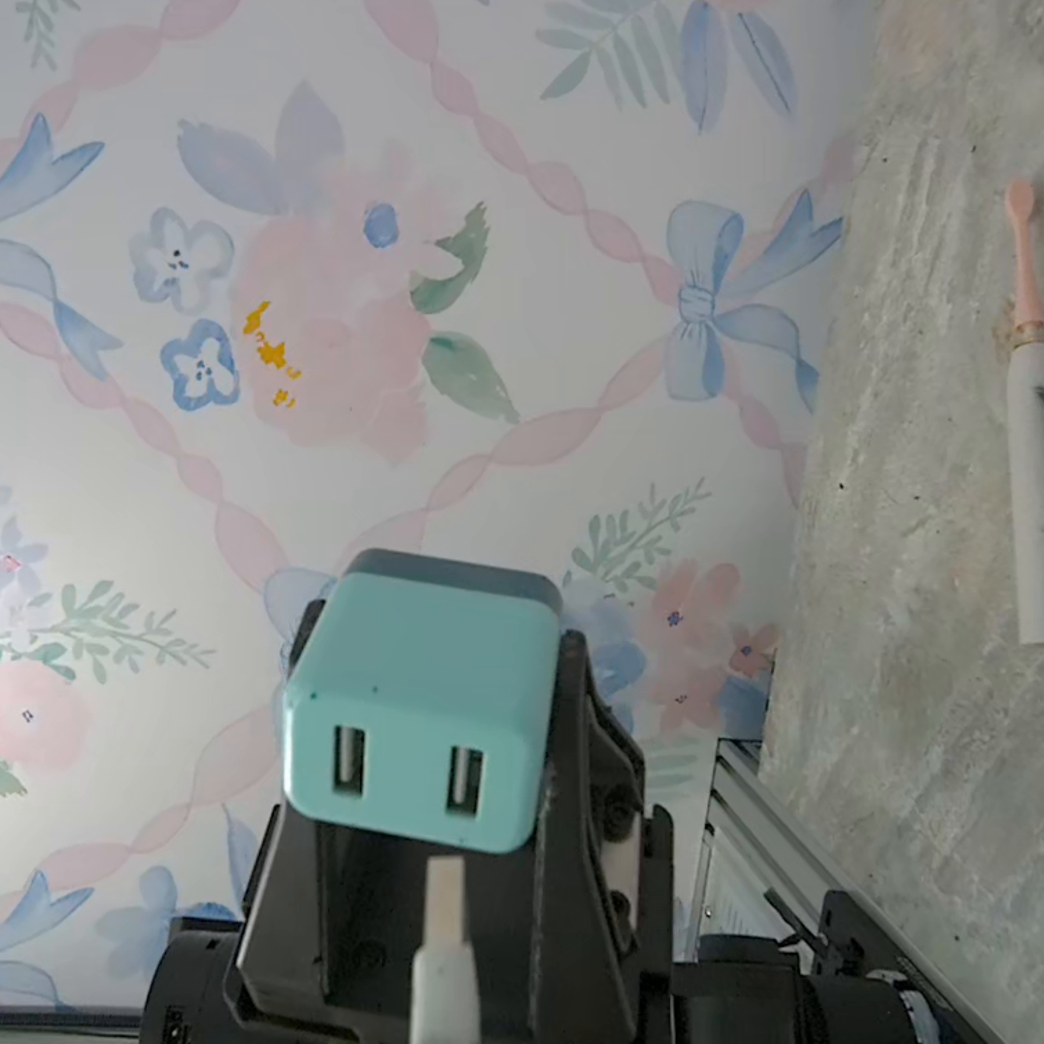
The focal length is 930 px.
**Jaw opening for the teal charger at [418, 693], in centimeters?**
3.7 cm.

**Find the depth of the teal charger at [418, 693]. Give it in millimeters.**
132 mm.

